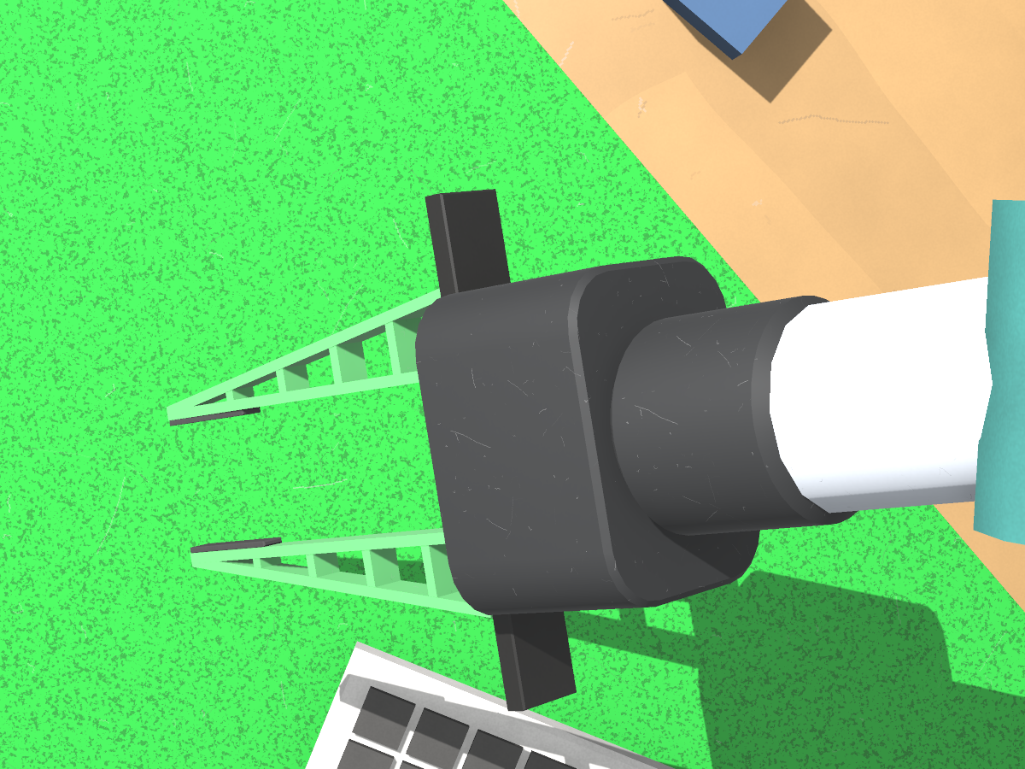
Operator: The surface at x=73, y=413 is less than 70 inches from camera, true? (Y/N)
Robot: Y.
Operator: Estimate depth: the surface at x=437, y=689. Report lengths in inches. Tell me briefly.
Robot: Maybe 28.2 inches.
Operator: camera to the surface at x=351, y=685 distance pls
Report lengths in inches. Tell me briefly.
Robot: Around 28.2 inches.
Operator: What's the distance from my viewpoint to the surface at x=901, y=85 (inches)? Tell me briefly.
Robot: It's about 28.0 inches away.
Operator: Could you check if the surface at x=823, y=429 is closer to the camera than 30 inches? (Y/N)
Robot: Y.
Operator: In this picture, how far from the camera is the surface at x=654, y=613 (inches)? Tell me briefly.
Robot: Roughly 28.7 inches.
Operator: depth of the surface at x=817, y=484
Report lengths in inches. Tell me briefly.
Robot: It's about 17.7 inches away.
